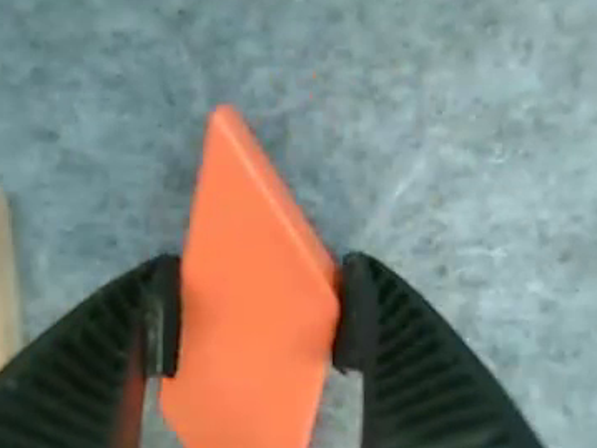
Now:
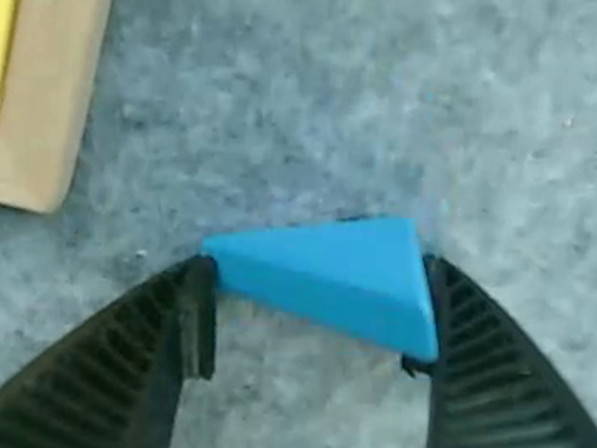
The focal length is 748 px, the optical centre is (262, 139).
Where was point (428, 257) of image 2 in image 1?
on the gripper
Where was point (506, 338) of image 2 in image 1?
on the gripper
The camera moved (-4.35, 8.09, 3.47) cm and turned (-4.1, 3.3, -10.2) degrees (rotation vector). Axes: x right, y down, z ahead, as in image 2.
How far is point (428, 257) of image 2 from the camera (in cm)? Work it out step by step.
In image 1: it moves with the camera, so can't triangulate
Estimated depth ~ 11.6 cm
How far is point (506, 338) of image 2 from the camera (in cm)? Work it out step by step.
In image 1: it moves with the camera, so can't triangulate
Estimated depth ~ 9.9 cm
